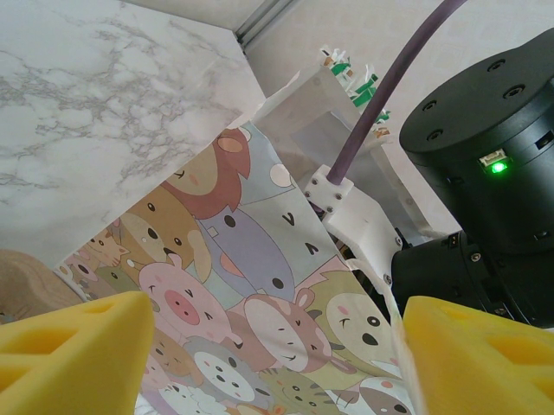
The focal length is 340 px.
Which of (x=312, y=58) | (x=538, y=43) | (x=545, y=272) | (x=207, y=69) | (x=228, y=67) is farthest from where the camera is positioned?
(x=312, y=58)

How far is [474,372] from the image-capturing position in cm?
6.3

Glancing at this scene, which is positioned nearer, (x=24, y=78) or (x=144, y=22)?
(x=24, y=78)

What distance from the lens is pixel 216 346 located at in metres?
0.211

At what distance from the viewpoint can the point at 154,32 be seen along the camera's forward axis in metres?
0.517

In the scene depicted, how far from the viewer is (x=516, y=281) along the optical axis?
147 millimetres

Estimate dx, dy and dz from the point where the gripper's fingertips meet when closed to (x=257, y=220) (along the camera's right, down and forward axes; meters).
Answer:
(-0.009, -0.024, 0.054)

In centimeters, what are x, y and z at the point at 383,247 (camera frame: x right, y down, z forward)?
(6.2, 2.4, 19.5)

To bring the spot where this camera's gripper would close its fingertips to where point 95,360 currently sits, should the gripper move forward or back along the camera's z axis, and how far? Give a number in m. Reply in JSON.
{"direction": "back", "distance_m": 0.027}

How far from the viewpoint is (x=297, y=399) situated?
203 mm

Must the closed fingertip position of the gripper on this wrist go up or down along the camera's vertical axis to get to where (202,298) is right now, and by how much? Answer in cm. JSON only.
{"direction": "down", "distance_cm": 2.4}

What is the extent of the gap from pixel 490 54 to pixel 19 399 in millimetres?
677

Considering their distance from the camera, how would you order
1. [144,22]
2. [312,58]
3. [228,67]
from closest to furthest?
[144,22] → [228,67] → [312,58]

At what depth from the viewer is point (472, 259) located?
0.162 meters

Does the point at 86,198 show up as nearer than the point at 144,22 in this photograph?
Yes

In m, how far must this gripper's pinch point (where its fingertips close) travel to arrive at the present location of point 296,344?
0.094

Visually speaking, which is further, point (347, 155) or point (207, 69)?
point (207, 69)

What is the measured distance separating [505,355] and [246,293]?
0.405ft

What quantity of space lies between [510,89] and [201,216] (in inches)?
5.21

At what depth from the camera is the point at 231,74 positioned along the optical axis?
629 mm

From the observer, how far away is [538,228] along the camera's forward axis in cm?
12.3

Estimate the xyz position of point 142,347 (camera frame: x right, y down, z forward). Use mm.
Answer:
(-36, 38, 90)

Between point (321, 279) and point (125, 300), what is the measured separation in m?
0.088

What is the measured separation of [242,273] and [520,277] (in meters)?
0.125

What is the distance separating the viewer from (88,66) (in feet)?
1.329

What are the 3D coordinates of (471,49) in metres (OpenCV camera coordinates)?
(0.320, -0.257, 0.550)

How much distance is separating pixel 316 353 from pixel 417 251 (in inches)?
3.11
